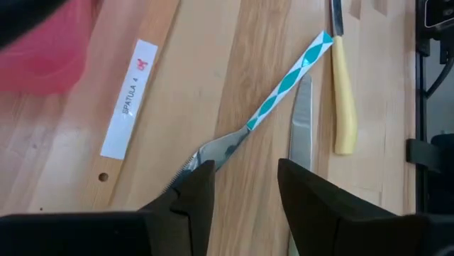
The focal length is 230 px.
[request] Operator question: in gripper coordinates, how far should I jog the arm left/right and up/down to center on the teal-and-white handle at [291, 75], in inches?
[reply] right by 1.6, up by 1.3
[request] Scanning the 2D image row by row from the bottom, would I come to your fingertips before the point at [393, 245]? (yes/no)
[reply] no
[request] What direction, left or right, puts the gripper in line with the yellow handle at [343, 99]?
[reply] right
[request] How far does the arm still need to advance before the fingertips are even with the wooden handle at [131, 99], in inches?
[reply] 1.7
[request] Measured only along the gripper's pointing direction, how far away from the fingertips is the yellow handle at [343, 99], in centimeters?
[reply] 10.8
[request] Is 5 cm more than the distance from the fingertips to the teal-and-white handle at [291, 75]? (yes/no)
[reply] no
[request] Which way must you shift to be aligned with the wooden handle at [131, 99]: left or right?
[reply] left
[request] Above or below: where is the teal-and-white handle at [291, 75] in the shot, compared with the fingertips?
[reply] above
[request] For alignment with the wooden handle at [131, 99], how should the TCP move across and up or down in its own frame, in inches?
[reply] left by 2.8, up by 1.0
